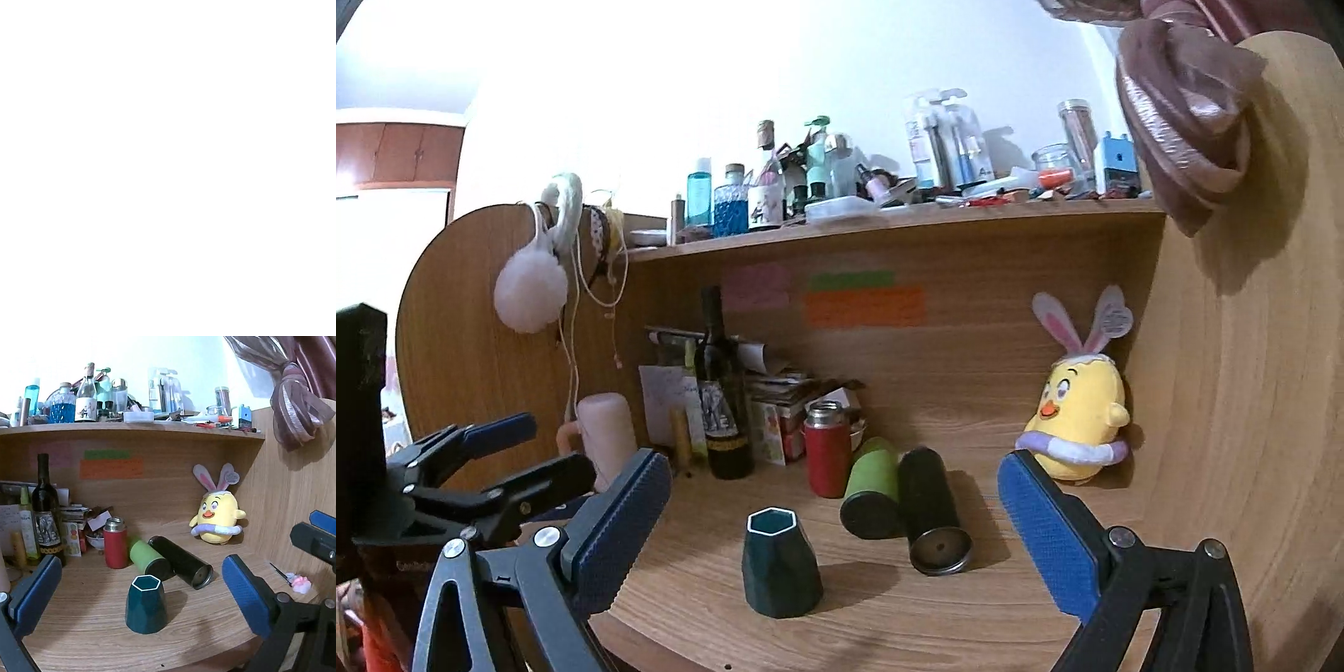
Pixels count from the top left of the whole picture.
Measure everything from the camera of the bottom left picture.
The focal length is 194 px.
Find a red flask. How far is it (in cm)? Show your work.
Location: (114, 543)
Opposite edges: (104, 543), (128, 542)
Apparent span = sqrt((128 - 104)^2 + (543 - 542)^2) = 24 px
True span: about 6.0 cm
Depth = focal length * true span / apparent span = 194 * 6.0 / 24 = 48.5 cm
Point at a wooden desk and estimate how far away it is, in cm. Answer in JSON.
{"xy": [92, 644], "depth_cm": 23.8}
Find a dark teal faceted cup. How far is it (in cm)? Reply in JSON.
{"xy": [146, 605], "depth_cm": 26.2}
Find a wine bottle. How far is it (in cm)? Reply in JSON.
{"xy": [46, 514], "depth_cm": 41.1}
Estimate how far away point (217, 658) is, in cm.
20.5
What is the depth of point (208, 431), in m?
0.427
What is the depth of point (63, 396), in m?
0.377
